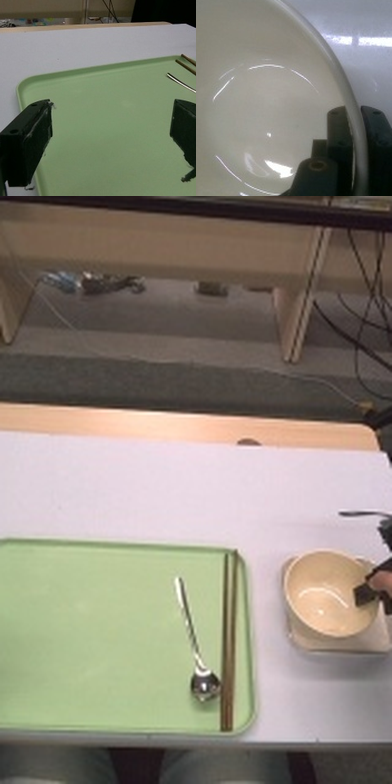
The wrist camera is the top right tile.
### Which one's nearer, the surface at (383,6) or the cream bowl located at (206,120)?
the surface at (383,6)

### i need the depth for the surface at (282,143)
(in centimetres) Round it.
approximately 16 cm

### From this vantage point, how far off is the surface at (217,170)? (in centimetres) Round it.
approximately 17 cm

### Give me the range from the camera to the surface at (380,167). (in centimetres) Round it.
approximately 7 cm

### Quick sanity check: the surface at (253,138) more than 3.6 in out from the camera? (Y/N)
Y

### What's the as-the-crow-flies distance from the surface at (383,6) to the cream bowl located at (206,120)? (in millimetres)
approximately 135 mm

